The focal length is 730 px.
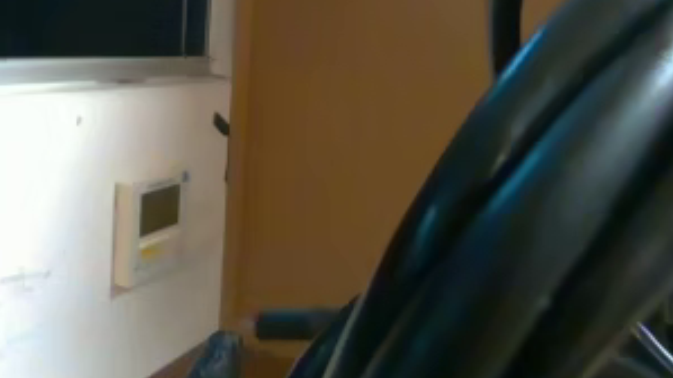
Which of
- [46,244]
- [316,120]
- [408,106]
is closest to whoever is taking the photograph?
[46,244]

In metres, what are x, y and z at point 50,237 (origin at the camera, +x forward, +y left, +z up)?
(0.726, 0.287, -0.048)

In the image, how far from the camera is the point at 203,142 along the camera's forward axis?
95.8 cm

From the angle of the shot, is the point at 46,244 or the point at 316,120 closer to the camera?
the point at 46,244

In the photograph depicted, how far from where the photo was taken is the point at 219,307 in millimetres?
1076

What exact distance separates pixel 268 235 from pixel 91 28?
15.18 inches

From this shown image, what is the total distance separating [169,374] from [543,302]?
938 millimetres

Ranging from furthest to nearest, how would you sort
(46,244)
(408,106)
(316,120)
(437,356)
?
(316,120) > (408,106) > (46,244) > (437,356)

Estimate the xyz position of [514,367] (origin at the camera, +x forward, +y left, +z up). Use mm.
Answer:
(64, -15, -15)

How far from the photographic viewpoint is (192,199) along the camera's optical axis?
943 mm

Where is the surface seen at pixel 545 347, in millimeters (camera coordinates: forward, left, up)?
(64, -17, -13)

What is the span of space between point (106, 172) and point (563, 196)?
776 millimetres

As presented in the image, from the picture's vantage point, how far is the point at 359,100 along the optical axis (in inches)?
36.73

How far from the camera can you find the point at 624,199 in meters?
0.064

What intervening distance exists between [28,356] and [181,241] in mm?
252

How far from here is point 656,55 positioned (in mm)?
65

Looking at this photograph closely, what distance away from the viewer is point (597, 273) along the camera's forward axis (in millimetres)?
63

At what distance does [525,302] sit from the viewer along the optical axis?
63mm

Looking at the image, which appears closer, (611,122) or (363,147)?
(611,122)

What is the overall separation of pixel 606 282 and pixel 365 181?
0.888 metres

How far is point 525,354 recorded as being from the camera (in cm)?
6.4

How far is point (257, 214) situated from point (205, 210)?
8.5cm

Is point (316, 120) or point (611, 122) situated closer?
point (611, 122)
